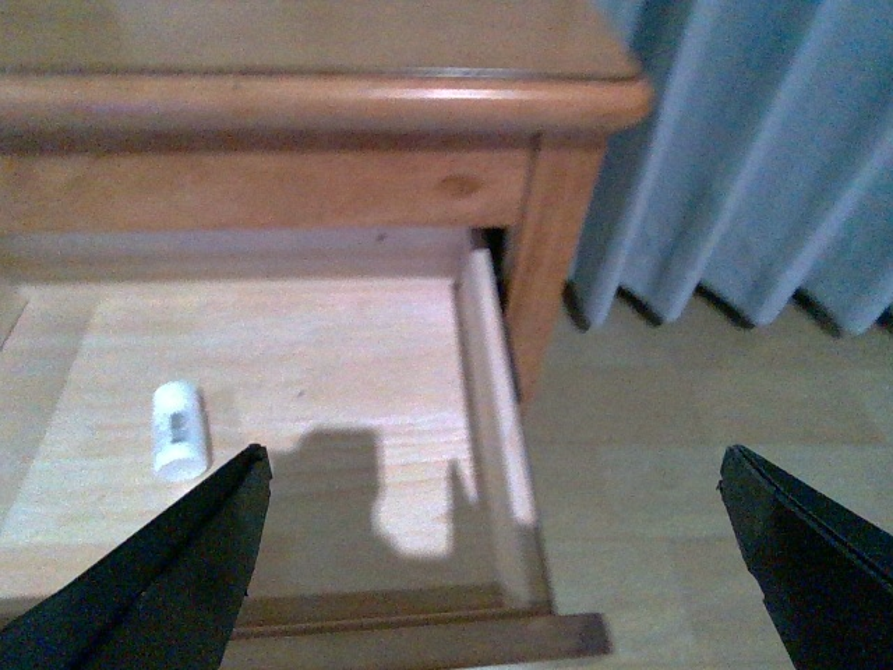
How far would the fingers have to move in a straight line to touch the drawer located at x=345, y=349? -> 0.293 metres.
